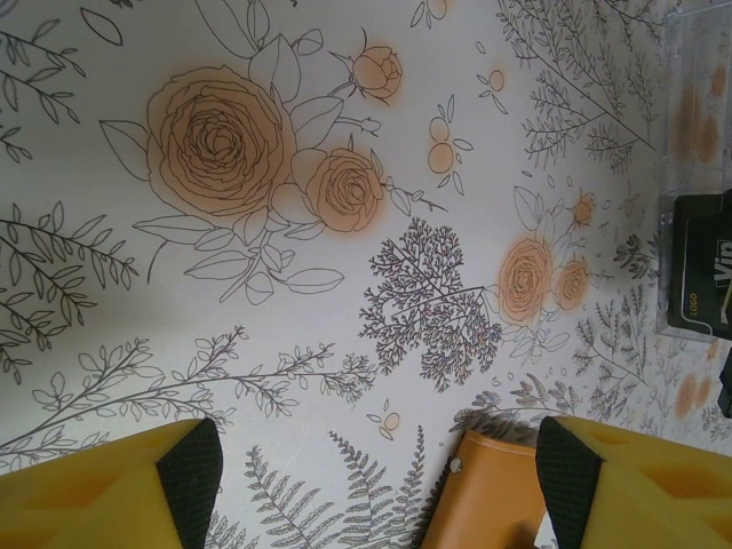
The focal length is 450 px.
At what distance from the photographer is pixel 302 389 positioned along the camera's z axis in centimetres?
14.7

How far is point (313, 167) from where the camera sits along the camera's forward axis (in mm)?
137

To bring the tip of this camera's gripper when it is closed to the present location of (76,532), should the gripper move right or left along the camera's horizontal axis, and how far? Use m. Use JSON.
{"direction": "left", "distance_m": 0.038}

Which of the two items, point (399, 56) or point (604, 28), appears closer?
point (399, 56)

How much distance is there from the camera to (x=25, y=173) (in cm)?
9.7

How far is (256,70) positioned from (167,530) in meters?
0.110

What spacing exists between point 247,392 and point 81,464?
0.066 m

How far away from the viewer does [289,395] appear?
0.145 m

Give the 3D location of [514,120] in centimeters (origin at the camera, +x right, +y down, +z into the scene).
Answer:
(6.0, -6.5, 18.6)

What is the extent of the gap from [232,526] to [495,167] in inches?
6.42

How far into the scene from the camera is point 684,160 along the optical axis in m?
0.287

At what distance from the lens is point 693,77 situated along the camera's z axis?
27.5 cm

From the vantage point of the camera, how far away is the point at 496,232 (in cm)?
19.1

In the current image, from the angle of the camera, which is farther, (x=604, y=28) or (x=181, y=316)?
(x=604, y=28)

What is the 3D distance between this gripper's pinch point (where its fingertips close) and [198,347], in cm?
6.1

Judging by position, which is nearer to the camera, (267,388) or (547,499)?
(547,499)

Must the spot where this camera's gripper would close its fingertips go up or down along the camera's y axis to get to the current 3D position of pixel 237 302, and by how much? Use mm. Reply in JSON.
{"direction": "up", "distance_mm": 26}

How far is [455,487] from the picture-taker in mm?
190

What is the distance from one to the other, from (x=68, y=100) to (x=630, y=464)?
13.1cm

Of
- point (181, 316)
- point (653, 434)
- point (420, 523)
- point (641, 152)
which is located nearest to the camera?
point (181, 316)

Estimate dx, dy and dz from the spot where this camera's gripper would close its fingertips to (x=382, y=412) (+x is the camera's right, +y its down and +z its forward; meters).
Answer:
(0.003, 0.018, 0.076)

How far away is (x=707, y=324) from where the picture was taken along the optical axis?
0.274 m

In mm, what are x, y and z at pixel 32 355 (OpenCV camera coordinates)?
(-79, 19, 103)

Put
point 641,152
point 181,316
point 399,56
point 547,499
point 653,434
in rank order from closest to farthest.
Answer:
point 547,499 < point 181,316 < point 399,56 < point 641,152 < point 653,434

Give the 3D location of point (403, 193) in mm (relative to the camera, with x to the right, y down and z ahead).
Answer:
(12, -29, 158)

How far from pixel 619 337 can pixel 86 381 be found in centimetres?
28.0

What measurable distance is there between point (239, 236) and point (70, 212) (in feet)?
0.134
